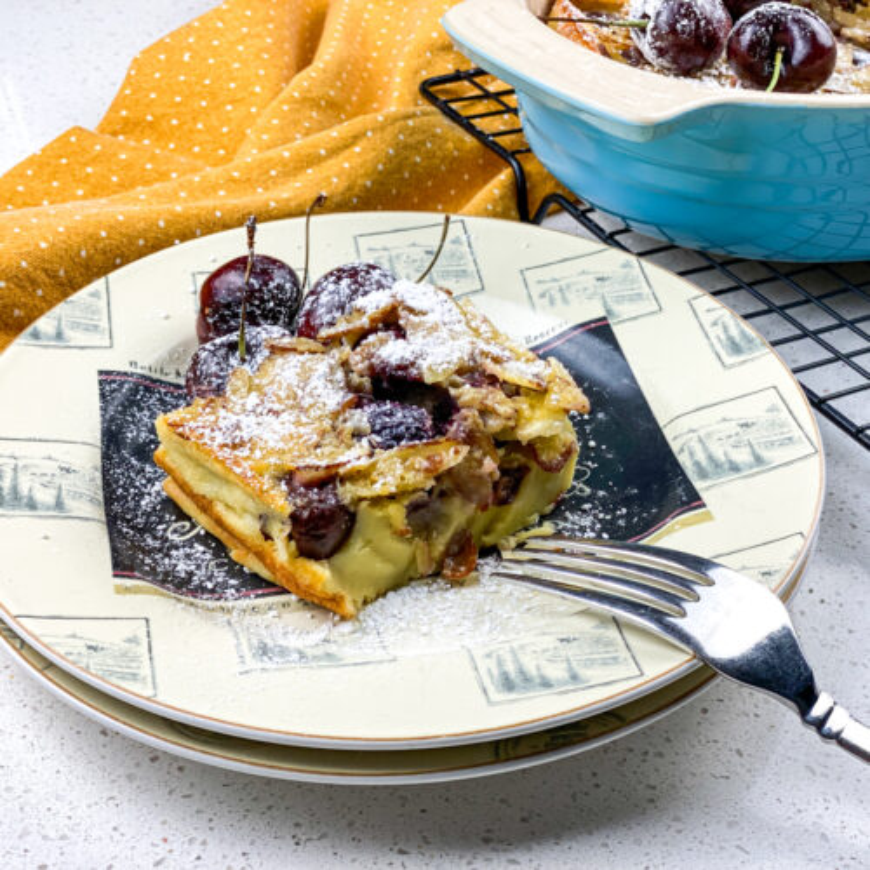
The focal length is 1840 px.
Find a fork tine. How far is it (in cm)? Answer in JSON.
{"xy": [602, 583], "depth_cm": 40.8}
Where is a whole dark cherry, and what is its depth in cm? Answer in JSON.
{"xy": [260, 296], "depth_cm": 48.9}
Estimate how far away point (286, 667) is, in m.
0.393
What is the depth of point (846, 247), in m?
0.512
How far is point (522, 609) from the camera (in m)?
0.416
